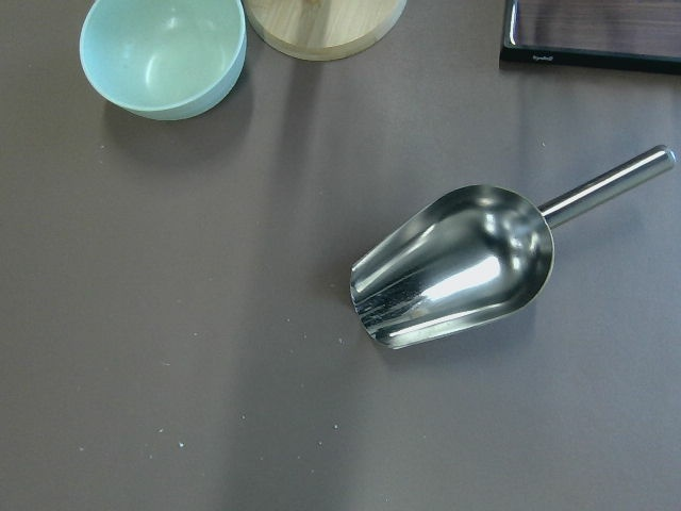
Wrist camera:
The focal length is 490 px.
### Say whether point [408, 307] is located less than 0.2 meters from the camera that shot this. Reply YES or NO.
NO.

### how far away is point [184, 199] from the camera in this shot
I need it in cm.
41.3 centimeters.

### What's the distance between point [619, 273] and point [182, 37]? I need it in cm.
41.2 centimeters.

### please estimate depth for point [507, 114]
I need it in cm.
40.4 centimeters.

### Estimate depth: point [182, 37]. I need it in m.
0.437 meters.

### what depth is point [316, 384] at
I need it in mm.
370 millimeters.

